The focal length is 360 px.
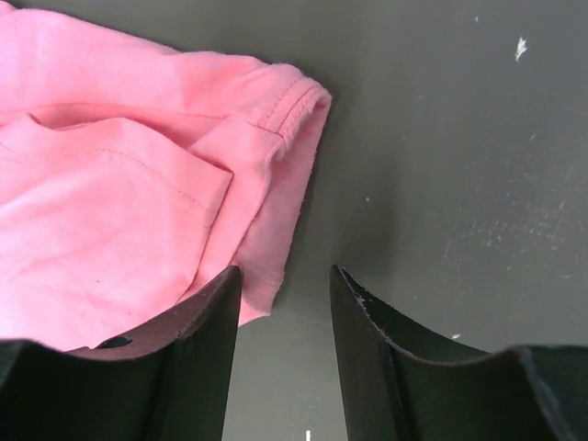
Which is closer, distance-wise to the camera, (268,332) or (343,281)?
(343,281)

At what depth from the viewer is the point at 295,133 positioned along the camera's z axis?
0.12 metres

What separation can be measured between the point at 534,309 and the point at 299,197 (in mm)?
97

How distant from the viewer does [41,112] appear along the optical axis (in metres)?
0.16

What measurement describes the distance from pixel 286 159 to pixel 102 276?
10.3cm

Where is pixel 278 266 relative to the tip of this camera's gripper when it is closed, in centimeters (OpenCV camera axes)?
(-0.3, -0.2, 0.0)

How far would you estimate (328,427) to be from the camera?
0.17 meters

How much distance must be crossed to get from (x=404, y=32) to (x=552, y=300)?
0.11 metres

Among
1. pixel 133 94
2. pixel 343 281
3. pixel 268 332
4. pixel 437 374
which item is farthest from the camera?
pixel 268 332

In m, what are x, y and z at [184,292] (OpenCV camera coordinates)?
(-0.048, 0.030, 0.158)

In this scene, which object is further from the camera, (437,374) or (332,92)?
(332,92)

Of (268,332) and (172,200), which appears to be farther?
(268,332)

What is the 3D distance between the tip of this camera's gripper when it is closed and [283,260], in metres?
0.005

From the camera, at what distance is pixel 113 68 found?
145 mm

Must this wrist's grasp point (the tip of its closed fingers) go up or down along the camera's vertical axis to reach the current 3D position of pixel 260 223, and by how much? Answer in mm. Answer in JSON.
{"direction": "up", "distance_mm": 20}

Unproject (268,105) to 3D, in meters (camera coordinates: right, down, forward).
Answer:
(-0.009, -0.041, 0.125)

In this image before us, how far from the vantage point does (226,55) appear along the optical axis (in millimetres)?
133

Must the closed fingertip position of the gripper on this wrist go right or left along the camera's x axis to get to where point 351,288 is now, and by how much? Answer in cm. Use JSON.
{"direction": "right", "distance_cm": 2.2}

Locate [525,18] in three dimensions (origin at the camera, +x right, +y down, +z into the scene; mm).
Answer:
(73, -65, 112)

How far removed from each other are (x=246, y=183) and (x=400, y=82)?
0.07 meters

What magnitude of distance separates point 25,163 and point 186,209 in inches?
2.96

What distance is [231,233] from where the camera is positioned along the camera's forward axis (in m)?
0.14

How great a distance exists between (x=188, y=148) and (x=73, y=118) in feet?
0.19

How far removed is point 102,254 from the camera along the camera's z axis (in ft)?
0.54

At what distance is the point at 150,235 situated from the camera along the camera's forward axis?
15.8 centimetres

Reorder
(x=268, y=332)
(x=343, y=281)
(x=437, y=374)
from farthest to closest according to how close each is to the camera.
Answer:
(x=268, y=332)
(x=343, y=281)
(x=437, y=374)

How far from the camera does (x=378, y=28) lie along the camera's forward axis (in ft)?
0.41
